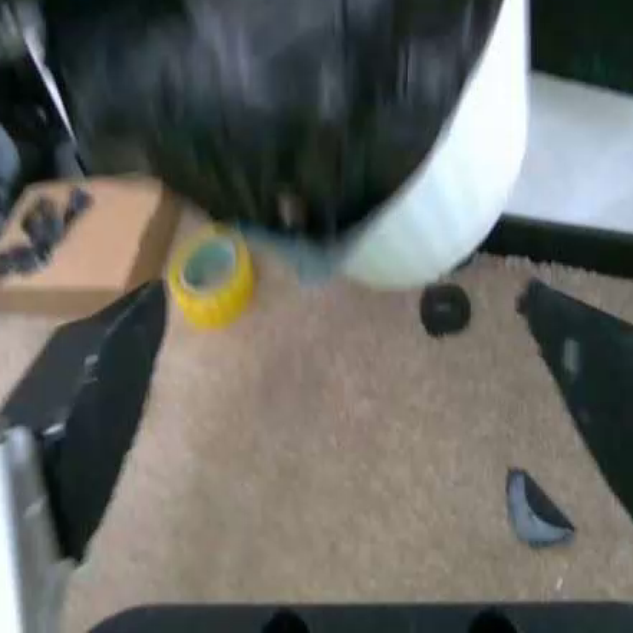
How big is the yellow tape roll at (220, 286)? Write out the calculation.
Real span ≈ 13.2 cm
Opposite edges: (189, 240), (238, 314)
Apparent span = sqrt((238 - 189)^2 + (314 - 240)^2) = 89 px
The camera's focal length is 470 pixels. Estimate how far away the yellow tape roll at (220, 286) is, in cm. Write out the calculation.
Depth = focal length * real span / apparent span = 470 * 13.2 / 89 = 69.7 cm
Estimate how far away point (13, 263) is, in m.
0.806
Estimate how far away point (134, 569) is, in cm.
53.8
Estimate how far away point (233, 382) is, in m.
0.633
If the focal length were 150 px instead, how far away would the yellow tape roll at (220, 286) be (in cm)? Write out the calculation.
Depth = focal length * real span / apparent span = 150 * 13.2 / 89 = 22.2 cm
